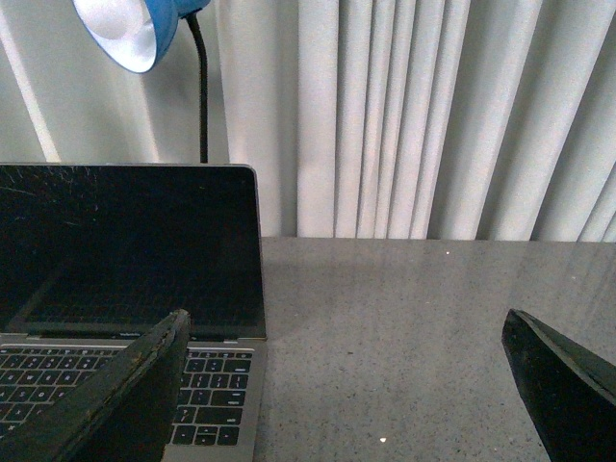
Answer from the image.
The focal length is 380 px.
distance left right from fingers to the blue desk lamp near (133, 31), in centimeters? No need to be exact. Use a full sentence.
The off-center distance of the blue desk lamp near (133, 31) from the gripper centerline is 17 centimeters to the left.
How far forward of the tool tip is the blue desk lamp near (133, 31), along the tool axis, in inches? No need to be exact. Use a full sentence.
In the pointing direction, the distance still to close between the jaws and the blue desk lamp near (133, 31) is 13 inches.
